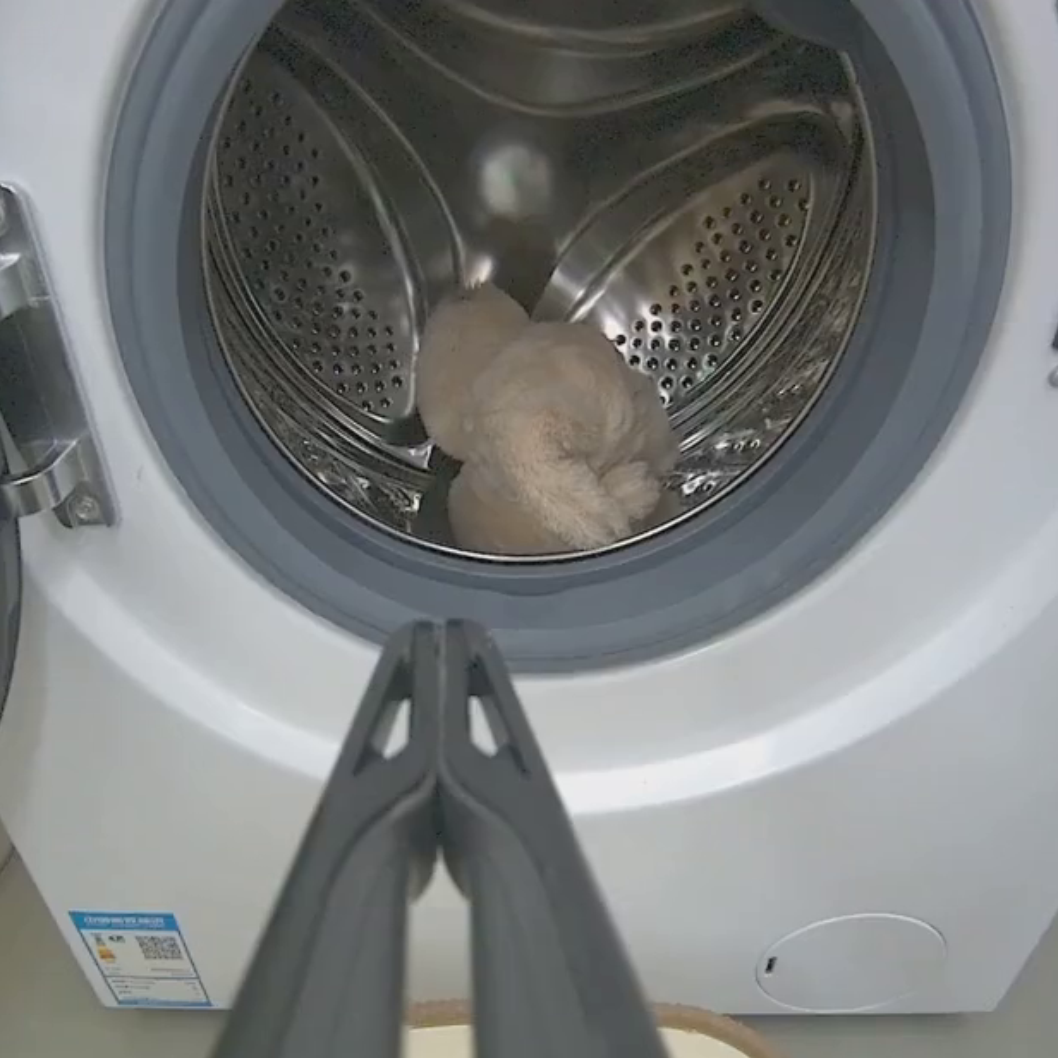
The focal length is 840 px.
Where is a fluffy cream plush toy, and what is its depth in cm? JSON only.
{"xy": [536, 406], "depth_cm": 46.6}
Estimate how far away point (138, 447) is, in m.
0.362
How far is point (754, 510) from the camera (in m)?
0.405
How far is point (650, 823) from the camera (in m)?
0.445
